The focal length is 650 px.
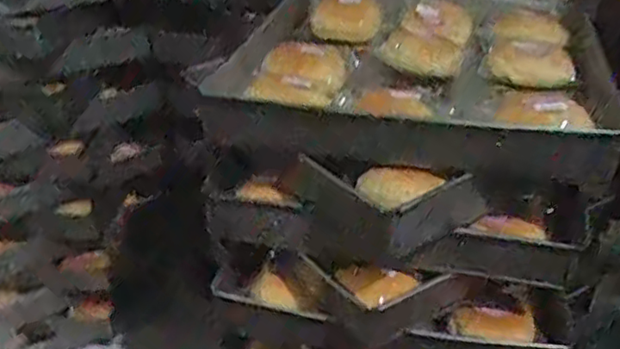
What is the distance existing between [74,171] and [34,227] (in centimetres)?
13.5

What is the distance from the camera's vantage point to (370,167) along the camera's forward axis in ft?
2.090

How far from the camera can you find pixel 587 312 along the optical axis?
25.51 inches

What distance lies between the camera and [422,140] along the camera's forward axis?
610 millimetres

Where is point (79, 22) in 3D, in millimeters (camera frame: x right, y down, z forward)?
(-367, -241, 1040)

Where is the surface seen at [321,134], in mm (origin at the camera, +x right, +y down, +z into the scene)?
(11, -39, 634)

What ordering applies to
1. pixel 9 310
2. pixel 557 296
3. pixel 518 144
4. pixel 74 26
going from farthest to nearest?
1. pixel 9 310
2. pixel 74 26
3. pixel 557 296
4. pixel 518 144

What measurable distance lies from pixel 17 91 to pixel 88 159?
0.166 m

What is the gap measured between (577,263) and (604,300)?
0.053 m

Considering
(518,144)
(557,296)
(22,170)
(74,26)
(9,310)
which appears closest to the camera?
(518,144)

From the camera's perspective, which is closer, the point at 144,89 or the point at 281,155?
the point at 281,155

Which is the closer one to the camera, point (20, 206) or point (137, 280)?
point (20, 206)

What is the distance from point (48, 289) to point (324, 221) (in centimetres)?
78.7

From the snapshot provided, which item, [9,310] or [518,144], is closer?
[518,144]

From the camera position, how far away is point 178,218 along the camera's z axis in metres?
1.252

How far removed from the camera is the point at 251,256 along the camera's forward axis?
732 millimetres

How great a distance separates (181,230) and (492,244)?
0.762 meters

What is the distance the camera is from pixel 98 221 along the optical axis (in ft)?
4.017

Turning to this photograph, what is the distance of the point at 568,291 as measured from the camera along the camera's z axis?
2.107ft

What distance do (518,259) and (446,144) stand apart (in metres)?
0.140

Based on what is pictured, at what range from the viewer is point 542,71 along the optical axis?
76.3 cm

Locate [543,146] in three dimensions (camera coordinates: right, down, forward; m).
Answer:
(0.209, -0.025, 0.574)

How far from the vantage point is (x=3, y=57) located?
3.407ft
